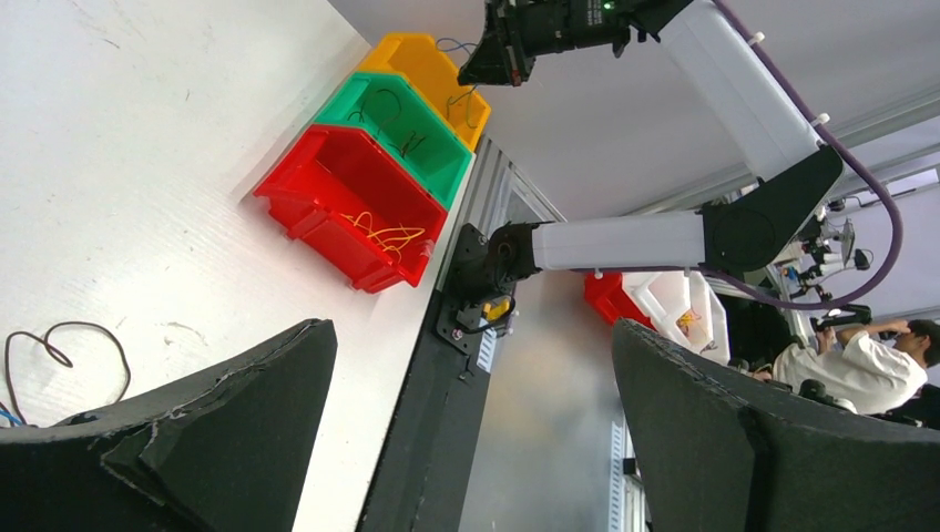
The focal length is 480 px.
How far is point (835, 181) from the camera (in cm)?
37.3
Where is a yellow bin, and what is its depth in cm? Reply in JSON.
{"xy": [406, 55], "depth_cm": 69.7}
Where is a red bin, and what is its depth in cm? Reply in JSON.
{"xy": [337, 216], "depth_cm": 46.2}
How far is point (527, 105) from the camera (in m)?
0.81
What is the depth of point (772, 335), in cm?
297.3
